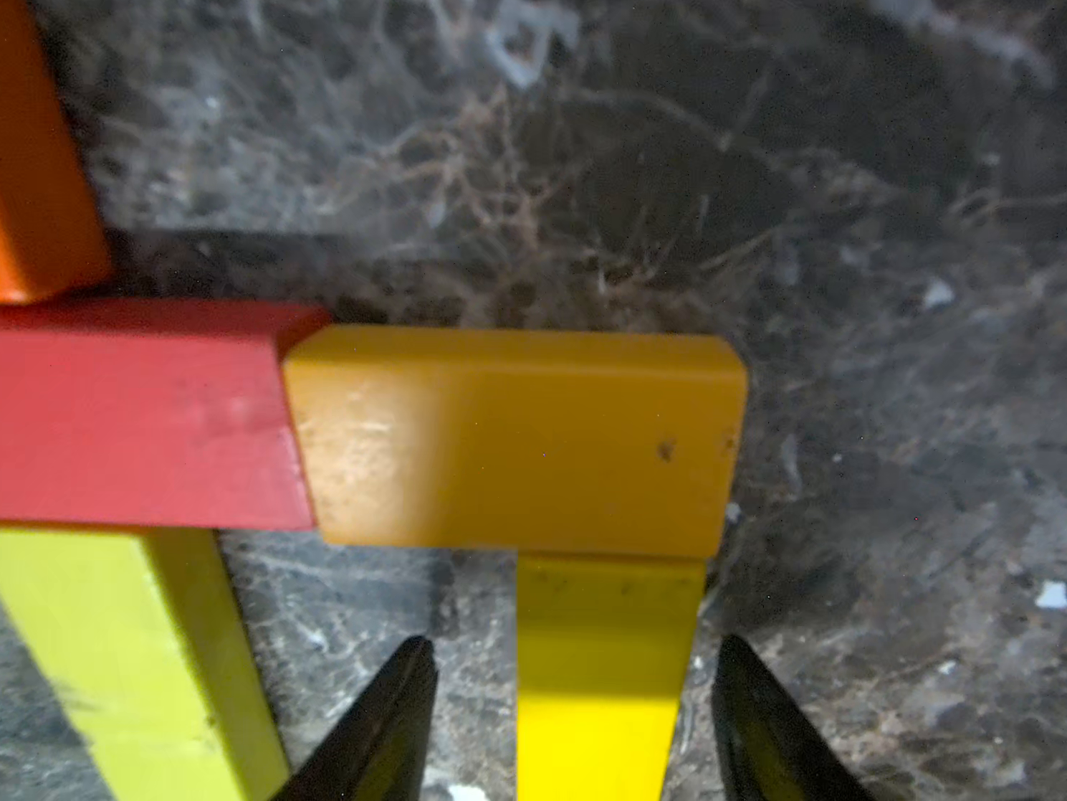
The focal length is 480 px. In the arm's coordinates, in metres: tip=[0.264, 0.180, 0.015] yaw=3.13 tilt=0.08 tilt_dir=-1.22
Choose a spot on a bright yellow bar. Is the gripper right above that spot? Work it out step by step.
Bright yellow bar: at (603, 678)
Going straight down, the gripper lands at: (571, 655)
Offset right in the picture ≈ 0.005 m
Offset up in the picture ≈ 0.007 m, after correcting for the viewing angle (in raw pixels, the point is below the landing spot)
Picture right, in the arm's axes = (cos(yaw), sin(yaw)) = (cos(3.13), sin(3.13)) = (-1.000, 0.012)
Picture up, in the arm's axes = (-sin(yaw), cos(yaw)) = (-0.012, -1.000)
Move = offset right · picture right + offset up · picture up = 0.005 · (-1.000, 0.012) + 0.007 · (-0.012, -1.000) = (-0.005, -0.007) m
Target = tip + move = (0.264, 0.180) + (-0.005, -0.007) = (0.259, 0.173) m
Length of the move = √((-0.005)² + (-0.007)²) = 0.009 m
Lined up (within 0.02 m)? 0.009 < 0.02, so yes
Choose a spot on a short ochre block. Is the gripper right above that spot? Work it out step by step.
Short ochre block: at (520, 439)
Going straight down, the gripper lands at: (571, 655)
Offset right in the picture ≈ -0.008 m
Offset up in the picture ≈ 0.050 m
Picture right, in the arm's axes = (cos(yaw), sin(yaw)) = (cos(3.13), sin(3.13)) = (-1.000, 0.012)
Picture up, in the arm's axes = (-sin(yaw), cos(yaw)) = (-0.012, -1.000)
Move = offset right · picture right + offset up · picture up = -0.008 · (-1.000, 0.012) + 0.050 · (-0.012, -1.000) = (0.007, -0.050) m
Target = tip + move = (0.264, 0.180) + (0.007, -0.050) = (0.271, 0.130) m
Length of the move = √(0.007² + (-0.050)²) = 0.050 m
Lined up (within 0.02 m)? 0.050 ≥ 0.02, so no
